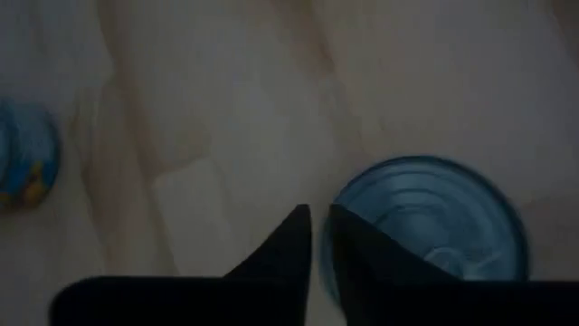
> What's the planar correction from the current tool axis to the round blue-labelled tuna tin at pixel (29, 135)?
left 18 cm, up 1 cm
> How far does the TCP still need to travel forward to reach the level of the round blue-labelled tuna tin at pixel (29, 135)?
about 9 cm
